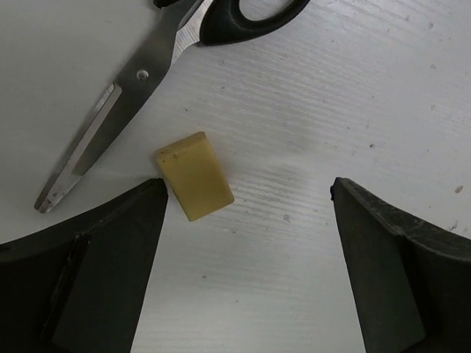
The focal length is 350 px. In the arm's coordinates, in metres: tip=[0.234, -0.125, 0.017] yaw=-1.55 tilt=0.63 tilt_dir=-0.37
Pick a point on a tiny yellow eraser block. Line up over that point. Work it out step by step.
Tiny yellow eraser block: at (189, 164)
Where the gripper would land: (242, 174)
Gap right in the picture ~ -0.024 m
Gap up in the picture ~ 0.011 m
Picture right, in the arm's axes = (cos(yaw), sin(yaw)) = (cos(-1.55), sin(-1.55)) = (0.021, -1.000)
Picture up, in the arm's axes = (-sin(yaw), cos(yaw)) = (1.000, 0.021)
Move = gap right * picture right + gap up * picture up = -0.024 * (0.021, -1.000) + 0.011 * (1.000, 0.021) = (0.010, 0.024) m
New position = tip + move = (0.234, -0.125) + (0.010, 0.024) = (0.244, -0.101) m
Distance to move = sqrt(0.010**2 + 0.024**2) = 0.026 m
Already lined up (within 0.02 m)? 0.026 >= 0.02, so no
